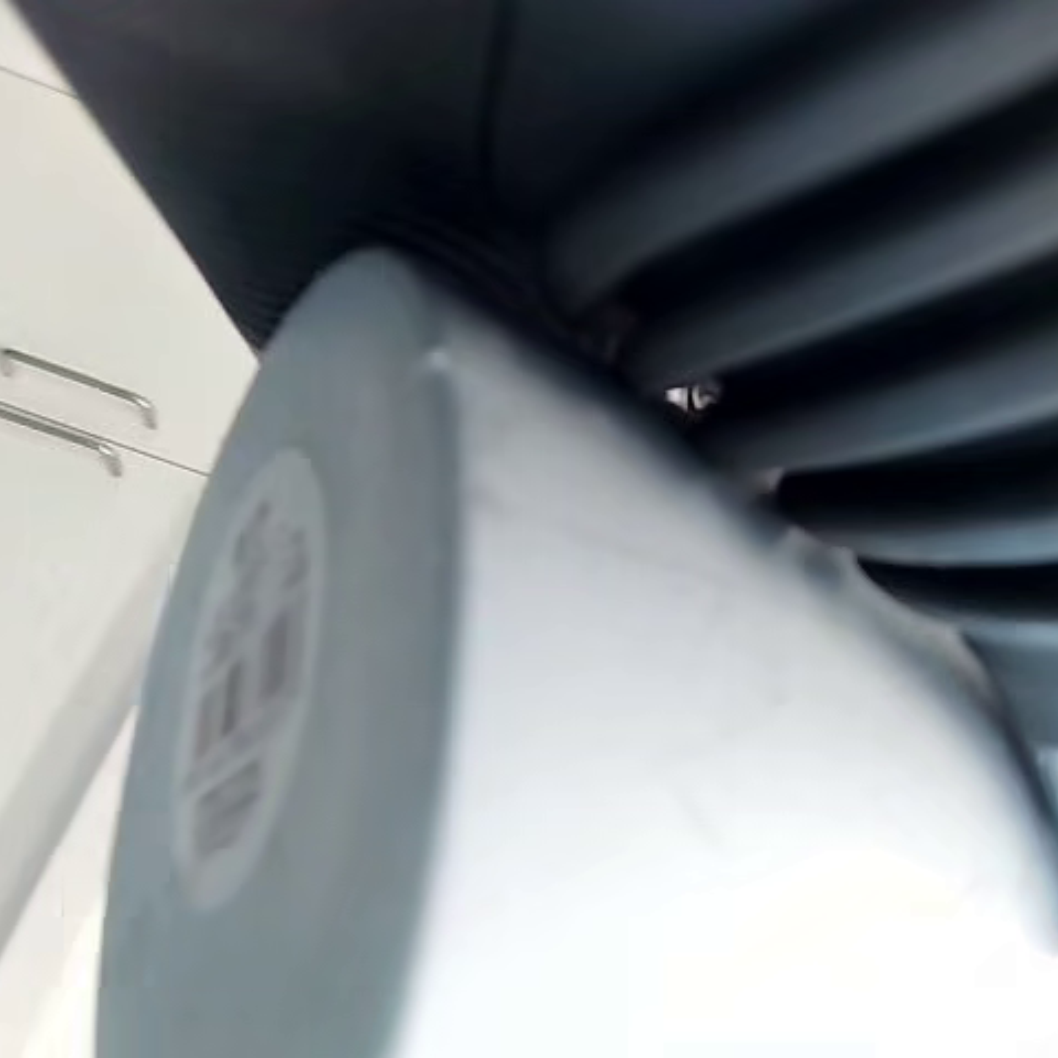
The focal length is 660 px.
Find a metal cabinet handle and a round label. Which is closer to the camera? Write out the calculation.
Metal cabinet handle: at (7, 358), depth ~ 57.9 cm
Round label: at (247, 693), depth ~ 6.6 cm
Depths: 6.6 < 57.9
Answer: round label
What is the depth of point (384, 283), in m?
0.061
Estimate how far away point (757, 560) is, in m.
0.064
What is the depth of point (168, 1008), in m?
0.063
